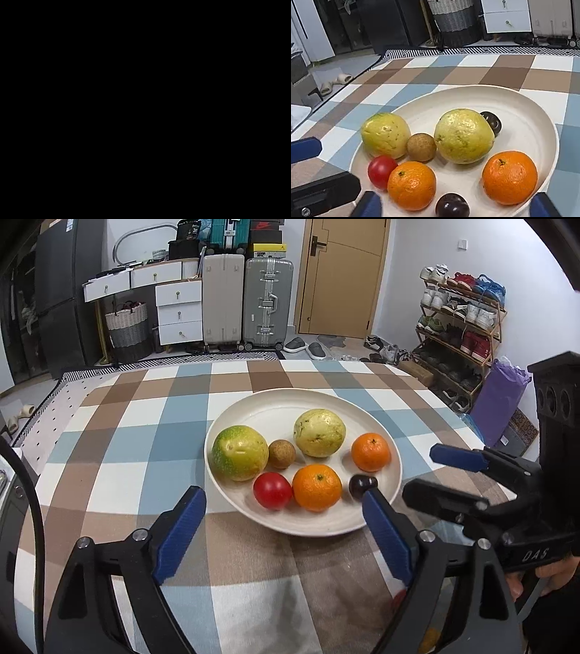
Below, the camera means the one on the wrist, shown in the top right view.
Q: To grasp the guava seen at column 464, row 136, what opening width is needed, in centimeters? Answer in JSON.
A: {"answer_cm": 5}
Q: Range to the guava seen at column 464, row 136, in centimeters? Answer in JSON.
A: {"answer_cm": 20}
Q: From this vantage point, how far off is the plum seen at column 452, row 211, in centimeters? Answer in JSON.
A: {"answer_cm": 17}
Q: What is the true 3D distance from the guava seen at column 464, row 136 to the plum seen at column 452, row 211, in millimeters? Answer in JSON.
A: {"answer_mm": 64}
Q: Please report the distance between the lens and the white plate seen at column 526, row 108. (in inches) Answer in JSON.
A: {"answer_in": 10}
